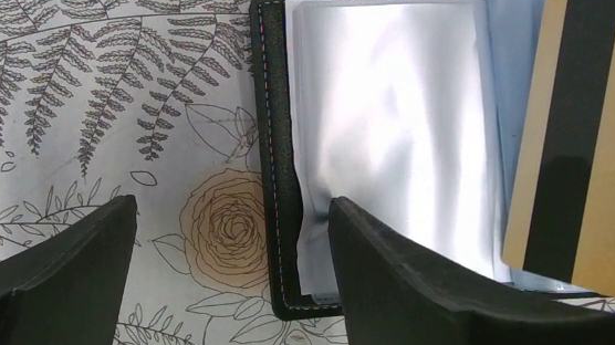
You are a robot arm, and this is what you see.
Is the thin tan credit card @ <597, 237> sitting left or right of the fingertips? right
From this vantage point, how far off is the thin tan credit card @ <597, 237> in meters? 0.129m
